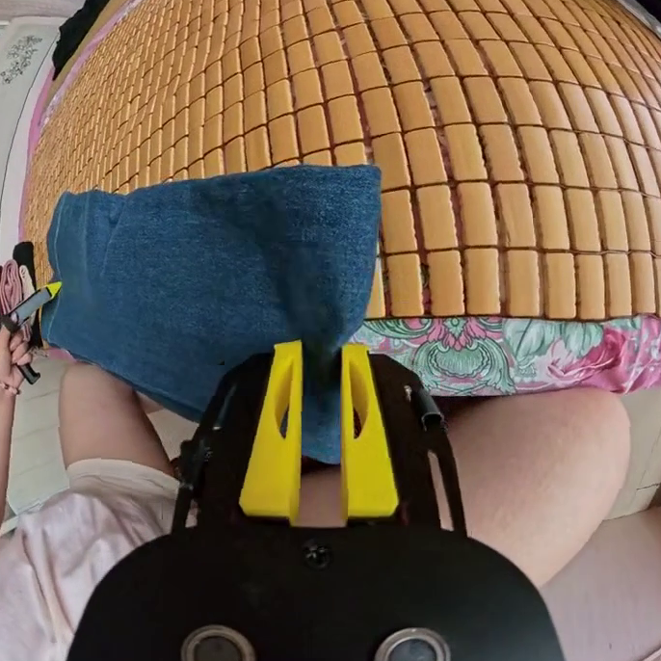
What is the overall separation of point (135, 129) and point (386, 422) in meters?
0.412

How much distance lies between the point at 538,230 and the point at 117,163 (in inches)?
17.77

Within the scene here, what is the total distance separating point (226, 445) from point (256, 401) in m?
0.019

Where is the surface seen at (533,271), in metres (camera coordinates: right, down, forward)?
(0.113, -0.034, 0.124)

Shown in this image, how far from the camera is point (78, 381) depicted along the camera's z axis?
34.5 centimetres

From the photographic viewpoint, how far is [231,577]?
0.036m

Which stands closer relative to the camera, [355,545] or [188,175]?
[355,545]

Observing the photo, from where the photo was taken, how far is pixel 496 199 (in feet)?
0.411

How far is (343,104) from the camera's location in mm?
144

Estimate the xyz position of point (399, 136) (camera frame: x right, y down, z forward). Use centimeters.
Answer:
(4.3, -11.7, 13.7)

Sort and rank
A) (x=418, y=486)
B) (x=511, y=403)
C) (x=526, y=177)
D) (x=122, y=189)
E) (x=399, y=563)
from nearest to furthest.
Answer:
1. (x=399, y=563)
2. (x=418, y=486)
3. (x=526, y=177)
4. (x=511, y=403)
5. (x=122, y=189)

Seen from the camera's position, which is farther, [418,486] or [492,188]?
[492,188]

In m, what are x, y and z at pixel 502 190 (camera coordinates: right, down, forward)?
(0.097, -0.079, 0.123)

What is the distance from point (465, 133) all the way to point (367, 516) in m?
0.187

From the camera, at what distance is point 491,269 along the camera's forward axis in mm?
133

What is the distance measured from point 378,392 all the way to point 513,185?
0.450ft

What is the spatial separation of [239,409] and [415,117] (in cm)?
18.3

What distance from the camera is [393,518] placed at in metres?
0.055

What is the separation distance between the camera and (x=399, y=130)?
0.447 feet

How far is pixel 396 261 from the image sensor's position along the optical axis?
15.2cm

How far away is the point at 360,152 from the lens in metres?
0.147

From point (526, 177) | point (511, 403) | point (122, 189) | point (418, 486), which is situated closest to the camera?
point (418, 486)

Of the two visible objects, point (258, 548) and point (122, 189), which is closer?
point (258, 548)
